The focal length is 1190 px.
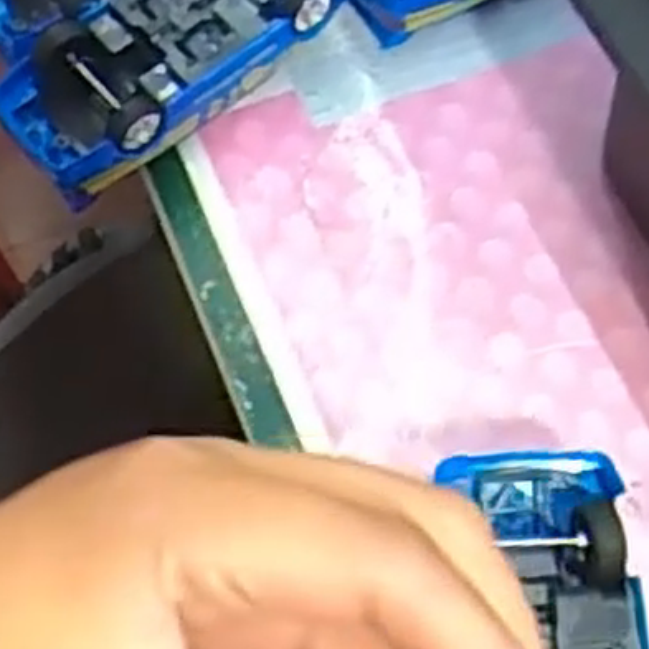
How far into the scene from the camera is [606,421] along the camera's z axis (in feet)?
1.28

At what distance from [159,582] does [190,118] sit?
24.0 centimetres

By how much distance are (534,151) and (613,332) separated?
7.5 cm

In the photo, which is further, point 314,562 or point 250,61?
point 250,61

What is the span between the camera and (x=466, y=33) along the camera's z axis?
462 mm

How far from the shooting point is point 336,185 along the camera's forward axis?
0.43m

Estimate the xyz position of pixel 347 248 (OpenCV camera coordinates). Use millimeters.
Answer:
(8, -27, 415)

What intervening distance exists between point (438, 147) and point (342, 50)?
0.185 ft

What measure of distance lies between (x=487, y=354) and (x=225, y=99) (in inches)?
5.01

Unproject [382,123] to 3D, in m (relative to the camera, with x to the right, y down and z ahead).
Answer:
(0.022, -0.075, 0.441)

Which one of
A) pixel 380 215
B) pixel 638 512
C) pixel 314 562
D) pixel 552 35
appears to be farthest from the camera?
pixel 552 35

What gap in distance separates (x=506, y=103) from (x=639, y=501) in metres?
0.16

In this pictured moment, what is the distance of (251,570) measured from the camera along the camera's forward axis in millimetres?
196

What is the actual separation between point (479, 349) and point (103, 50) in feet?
0.54

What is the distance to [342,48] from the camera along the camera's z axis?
454 millimetres

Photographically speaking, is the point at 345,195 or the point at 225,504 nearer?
the point at 225,504

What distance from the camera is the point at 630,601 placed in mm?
324

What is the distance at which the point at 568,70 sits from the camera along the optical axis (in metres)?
0.45

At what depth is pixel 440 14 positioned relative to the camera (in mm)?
448

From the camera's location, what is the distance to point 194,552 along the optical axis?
0.644 feet

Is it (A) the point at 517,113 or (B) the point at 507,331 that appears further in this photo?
(A) the point at 517,113

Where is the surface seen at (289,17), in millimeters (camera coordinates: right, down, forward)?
(-12, -107, 409)

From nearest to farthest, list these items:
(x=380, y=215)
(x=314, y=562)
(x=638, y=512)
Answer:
1. (x=314, y=562)
2. (x=638, y=512)
3. (x=380, y=215)
